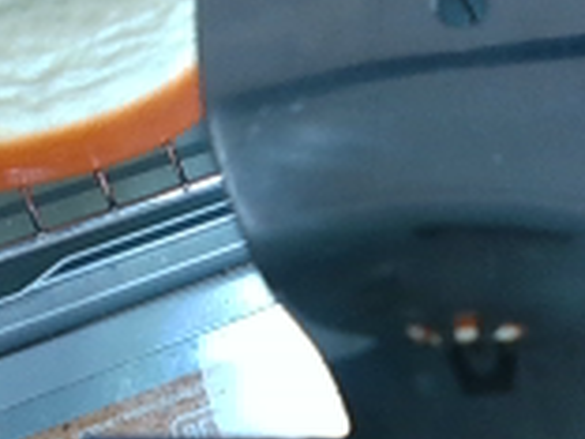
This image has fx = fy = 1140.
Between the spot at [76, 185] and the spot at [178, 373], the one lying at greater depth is the spot at [178, 373].
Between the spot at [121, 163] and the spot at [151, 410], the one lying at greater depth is the spot at [151, 410].
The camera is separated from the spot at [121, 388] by 0.330 meters.
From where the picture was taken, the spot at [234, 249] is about 0.329 meters away.
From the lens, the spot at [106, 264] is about 0.320 meters away.
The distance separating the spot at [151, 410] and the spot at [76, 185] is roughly 0.086 meters.
